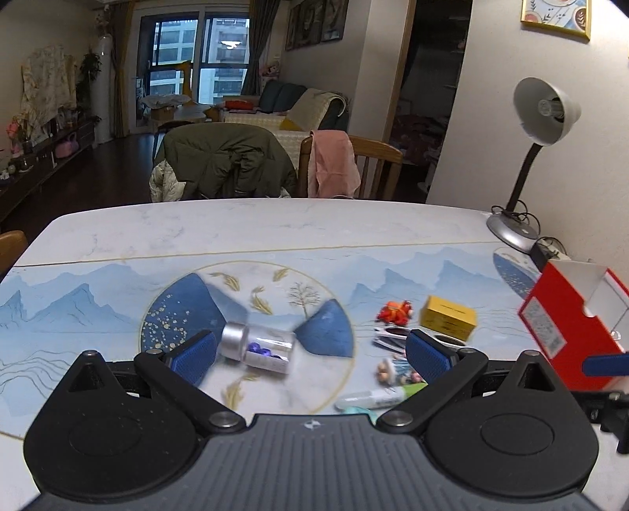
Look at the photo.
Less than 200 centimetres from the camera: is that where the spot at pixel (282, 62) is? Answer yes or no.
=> no
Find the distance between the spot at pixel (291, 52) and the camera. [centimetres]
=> In this image, the depth of the spot at pixel (291, 52) is roughly 317 centimetres.
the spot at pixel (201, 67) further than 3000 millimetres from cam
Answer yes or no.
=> yes
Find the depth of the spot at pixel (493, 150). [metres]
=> From the viewpoint of this photo, the spot at pixel (493, 150) is 0.89 metres away.
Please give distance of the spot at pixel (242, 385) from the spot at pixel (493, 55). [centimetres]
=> Straight-line distance, the spot at pixel (242, 385) to the spot at pixel (493, 55): 129 centimetres.
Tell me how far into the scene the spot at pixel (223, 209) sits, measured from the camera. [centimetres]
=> The spot at pixel (223, 209) is at a depth of 53 centimetres.
